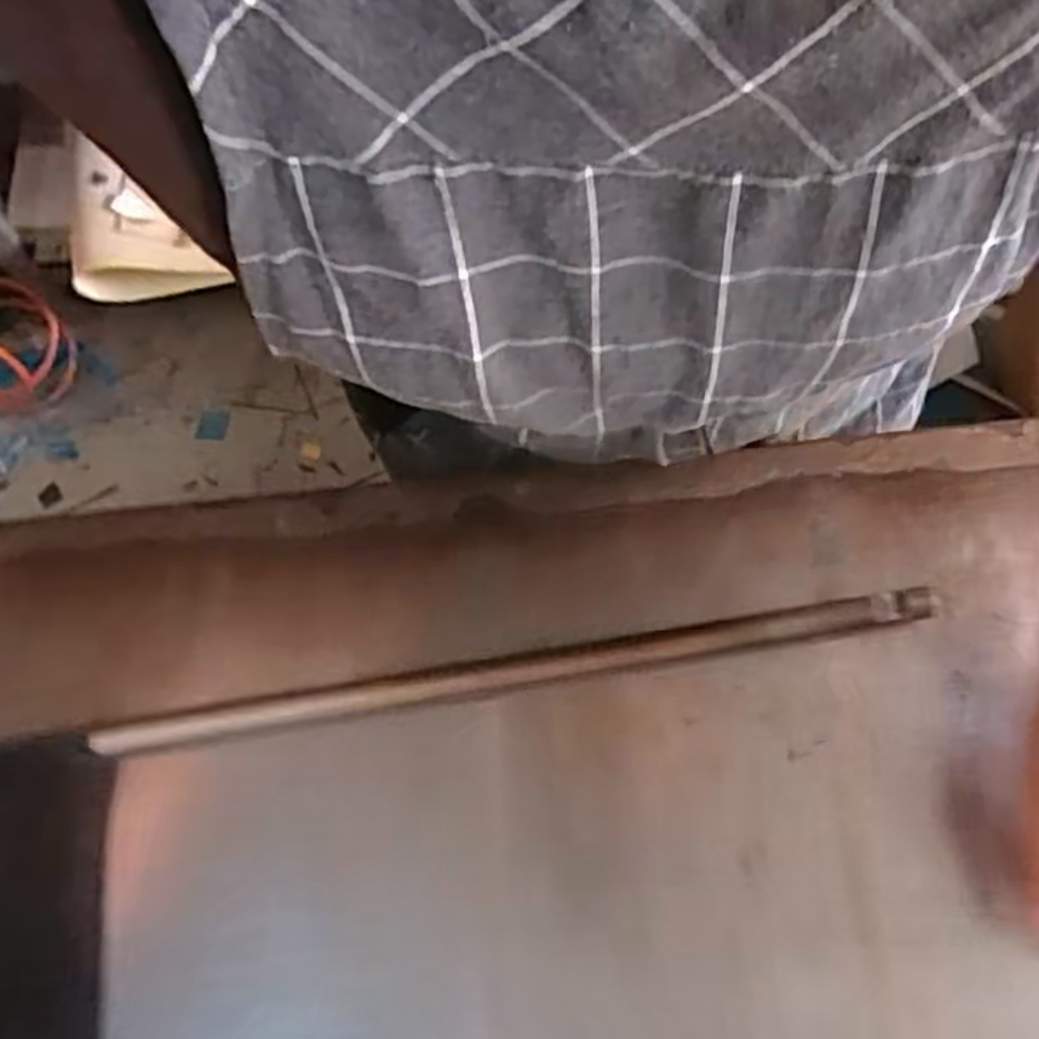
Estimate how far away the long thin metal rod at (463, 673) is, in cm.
46.3
